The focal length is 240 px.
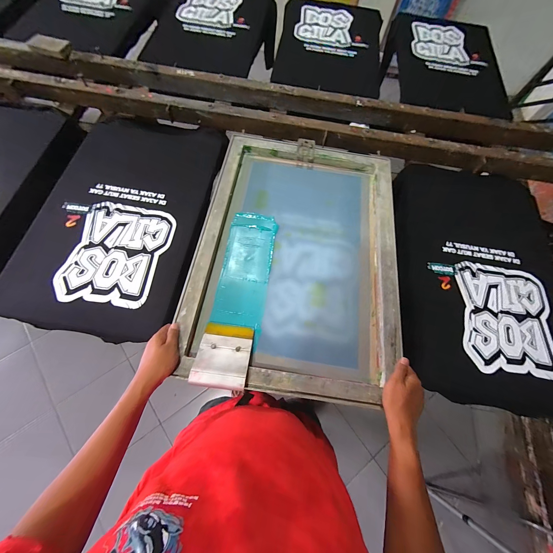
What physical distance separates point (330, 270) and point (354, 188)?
27.3 cm

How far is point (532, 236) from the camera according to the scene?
0.656 meters

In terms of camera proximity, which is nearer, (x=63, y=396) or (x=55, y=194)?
(x=55, y=194)

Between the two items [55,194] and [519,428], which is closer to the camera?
[55,194]

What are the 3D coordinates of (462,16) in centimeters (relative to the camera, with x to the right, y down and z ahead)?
(138.6, -193.6, 174.9)

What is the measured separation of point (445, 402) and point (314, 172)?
1542 millimetres

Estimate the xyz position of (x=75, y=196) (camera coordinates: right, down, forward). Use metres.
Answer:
(-0.563, -0.225, 0.659)

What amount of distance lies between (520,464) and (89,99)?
97.06 inches

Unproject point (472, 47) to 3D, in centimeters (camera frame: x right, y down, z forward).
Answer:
(79.8, -93.6, 96.0)

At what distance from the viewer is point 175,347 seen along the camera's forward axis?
44.5cm

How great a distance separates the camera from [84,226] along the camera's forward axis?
598 millimetres

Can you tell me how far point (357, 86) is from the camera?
3.194 ft

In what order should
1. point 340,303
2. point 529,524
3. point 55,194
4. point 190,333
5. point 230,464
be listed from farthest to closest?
point 529,524 → point 55,194 → point 340,303 → point 190,333 → point 230,464

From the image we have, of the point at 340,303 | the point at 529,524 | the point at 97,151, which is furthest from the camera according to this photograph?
the point at 529,524

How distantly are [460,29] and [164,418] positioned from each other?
2244 millimetres

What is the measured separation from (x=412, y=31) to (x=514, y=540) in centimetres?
237.8

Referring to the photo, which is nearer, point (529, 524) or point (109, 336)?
point (109, 336)

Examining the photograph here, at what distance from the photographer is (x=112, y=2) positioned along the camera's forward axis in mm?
940

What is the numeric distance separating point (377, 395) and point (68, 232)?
0.852 m

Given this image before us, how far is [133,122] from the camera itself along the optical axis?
29.96 inches

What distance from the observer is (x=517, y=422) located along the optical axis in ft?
4.142

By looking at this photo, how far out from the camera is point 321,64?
0.926 metres

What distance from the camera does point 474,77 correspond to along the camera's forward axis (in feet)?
2.940
